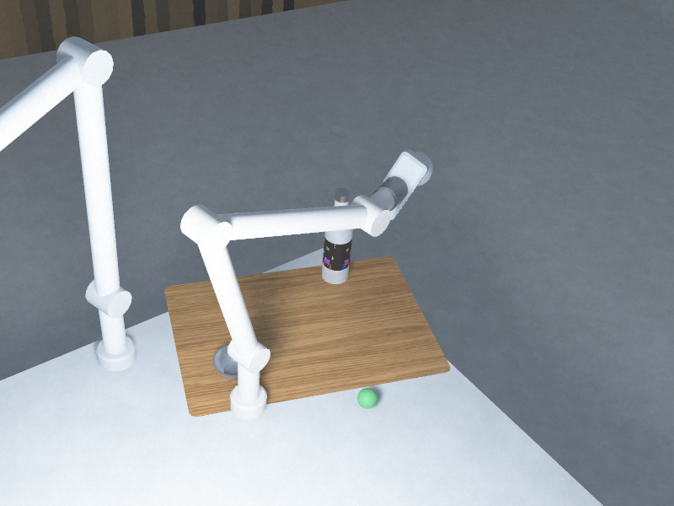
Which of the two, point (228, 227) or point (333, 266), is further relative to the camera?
point (333, 266)

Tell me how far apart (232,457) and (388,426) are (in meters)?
0.296

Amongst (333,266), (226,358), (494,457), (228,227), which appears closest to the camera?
(228,227)

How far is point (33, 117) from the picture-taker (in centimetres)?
120.2

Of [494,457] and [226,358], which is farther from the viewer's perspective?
[226,358]

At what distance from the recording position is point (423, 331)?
5.891 ft

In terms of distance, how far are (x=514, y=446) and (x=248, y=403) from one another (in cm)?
50.1

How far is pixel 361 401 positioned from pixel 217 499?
0.326 meters

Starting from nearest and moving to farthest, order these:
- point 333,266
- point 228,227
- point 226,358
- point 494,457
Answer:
point 228,227 < point 494,457 < point 226,358 < point 333,266

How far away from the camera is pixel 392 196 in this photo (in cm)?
149.5

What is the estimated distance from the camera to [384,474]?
1513mm

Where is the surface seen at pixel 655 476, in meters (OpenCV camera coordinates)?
(0.924, 0.650, 2.471)

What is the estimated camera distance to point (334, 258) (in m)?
1.843

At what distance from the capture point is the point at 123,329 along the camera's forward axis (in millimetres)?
1618

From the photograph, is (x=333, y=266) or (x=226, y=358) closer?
(x=226, y=358)

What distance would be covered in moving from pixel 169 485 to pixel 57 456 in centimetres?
20.9

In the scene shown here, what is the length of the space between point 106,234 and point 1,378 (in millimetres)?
1347

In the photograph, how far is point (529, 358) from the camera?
280.0 centimetres

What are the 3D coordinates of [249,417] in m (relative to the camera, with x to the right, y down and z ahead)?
(-0.162, 0.305, 1.577)

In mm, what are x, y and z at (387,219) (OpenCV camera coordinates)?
(87, -57, 1452)

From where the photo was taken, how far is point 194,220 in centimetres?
123.5

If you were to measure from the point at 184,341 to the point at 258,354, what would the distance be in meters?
0.294

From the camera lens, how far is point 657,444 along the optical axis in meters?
2.562
